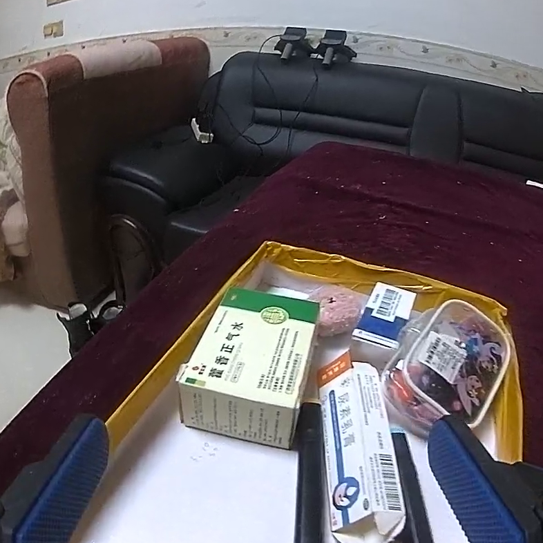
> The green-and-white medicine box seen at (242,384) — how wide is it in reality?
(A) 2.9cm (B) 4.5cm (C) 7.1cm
(C)
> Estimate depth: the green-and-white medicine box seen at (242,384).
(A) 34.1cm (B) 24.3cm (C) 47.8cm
(B)
